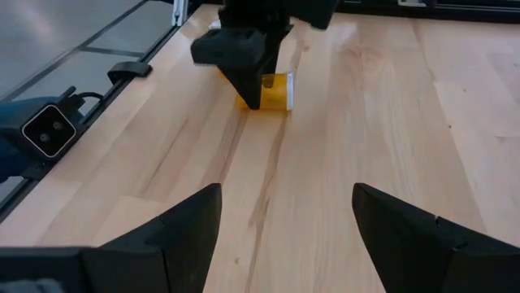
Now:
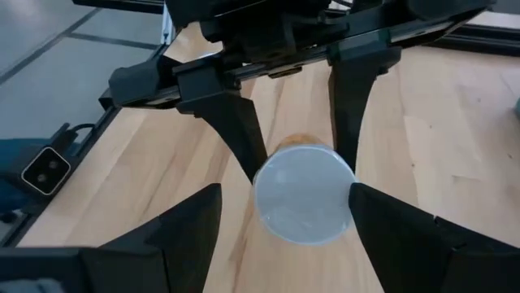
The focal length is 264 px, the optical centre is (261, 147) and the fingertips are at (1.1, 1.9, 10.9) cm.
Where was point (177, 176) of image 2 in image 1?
[190, 140]
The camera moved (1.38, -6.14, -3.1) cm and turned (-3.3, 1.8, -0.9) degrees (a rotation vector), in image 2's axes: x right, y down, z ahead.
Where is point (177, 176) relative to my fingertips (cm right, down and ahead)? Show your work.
Same point in image 1: (190, 140)
Lens distortion: small
Corrected for the turn = (190, 140) rotated by (3.3, -1.8, 0.9) degrees = (181, 123)
Shift in y = 123 − 176 = -53 px
Pixels from centre = 123 − 147 = -24 px
Depth = (focal length × move down − pixels from centre × move ahead) ÷ shift = (264 × (-6.14) − (-24) × (-3.1)) ÷ (-53) = (-1620.96 − 74.4) ÷ (-53) = -1695.36 ÷ (-53) = 32.0 cm
Right of the camera = (x − centre x) × depth ÷ focal length = (177 − 261) × 32.0 ÷ 264 = -10.2 cm
Down from the camera = (y − centre y) × depth ÷ focal length = (176 − 147) × 32.0 ÷ 264 = 3.5 cm
From the fingertips = (right, down, depth) − fingertips = (-10.2, 3.5, 32.0) − (1.1, 1.9, 10.9) = (-11.3, 1.6, 21.1) cm
Is that point where the fingertips would close? no
